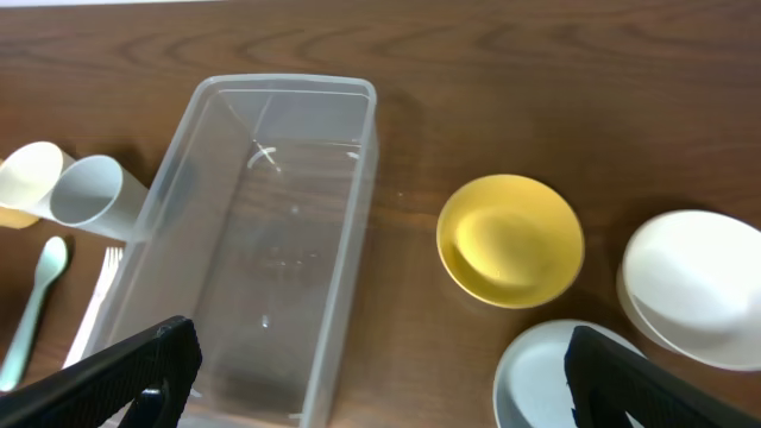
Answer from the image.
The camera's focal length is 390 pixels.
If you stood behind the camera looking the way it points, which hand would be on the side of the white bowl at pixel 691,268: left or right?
Right

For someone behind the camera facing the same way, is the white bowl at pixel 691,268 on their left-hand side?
No

